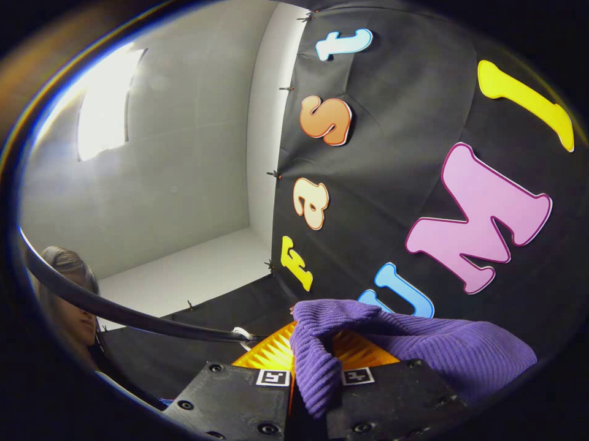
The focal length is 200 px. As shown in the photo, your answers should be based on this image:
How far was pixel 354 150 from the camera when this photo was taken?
549mm

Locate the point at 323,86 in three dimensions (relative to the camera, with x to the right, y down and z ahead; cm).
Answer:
(8.9, -55.9, 55.3)

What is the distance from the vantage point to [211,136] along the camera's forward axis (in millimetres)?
1719

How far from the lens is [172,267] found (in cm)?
198.0

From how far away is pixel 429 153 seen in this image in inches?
13.92

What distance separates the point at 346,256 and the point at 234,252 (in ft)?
6.070

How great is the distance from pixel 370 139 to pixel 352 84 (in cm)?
23.0

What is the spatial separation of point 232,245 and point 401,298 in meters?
2.183

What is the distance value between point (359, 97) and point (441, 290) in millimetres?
672

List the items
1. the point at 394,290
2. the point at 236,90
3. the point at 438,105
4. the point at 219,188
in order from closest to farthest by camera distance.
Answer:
the point at 438,105
the point at 394,290
the point at 236,90
the point at 219,188

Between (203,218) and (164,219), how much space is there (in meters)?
0.494

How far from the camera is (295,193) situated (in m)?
0.892

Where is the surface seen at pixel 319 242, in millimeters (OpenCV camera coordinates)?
(104, 104, 815)

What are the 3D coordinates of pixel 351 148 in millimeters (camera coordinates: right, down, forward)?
(173, -255, 554)

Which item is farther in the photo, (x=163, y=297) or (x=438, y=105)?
(x=163, y=297)

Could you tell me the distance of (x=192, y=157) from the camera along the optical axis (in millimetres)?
1705

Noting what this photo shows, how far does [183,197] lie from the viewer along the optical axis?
1892 mm

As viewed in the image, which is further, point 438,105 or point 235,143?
point 235,143

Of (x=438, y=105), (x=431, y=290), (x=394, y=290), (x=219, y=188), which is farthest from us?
(x=219, y=188)

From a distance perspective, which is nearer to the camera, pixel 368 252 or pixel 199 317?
pixel 368 252

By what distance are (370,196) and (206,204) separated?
2036 mm

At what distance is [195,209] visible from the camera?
206.4 cm

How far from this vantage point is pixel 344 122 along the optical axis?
0.542 meters
